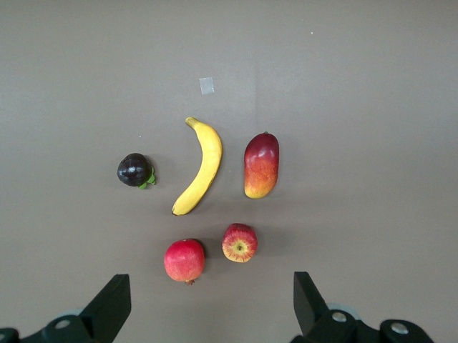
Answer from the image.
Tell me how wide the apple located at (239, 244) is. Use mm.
64mm
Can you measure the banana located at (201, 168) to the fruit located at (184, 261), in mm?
172mm
